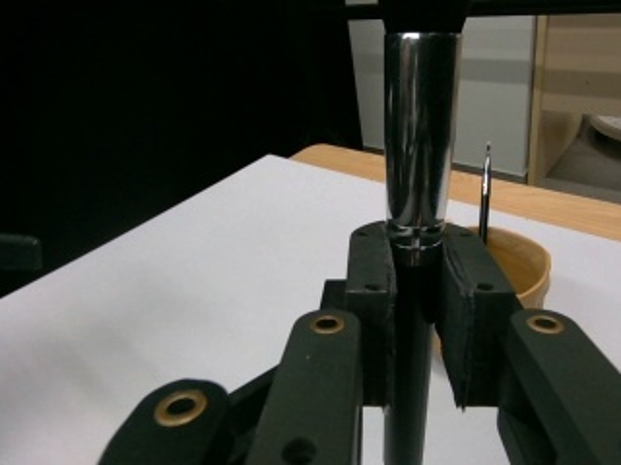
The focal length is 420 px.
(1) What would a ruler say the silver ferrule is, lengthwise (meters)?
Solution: 0.040 m
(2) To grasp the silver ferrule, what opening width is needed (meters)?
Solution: 0.011 m
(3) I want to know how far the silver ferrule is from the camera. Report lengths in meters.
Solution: 0.065 m
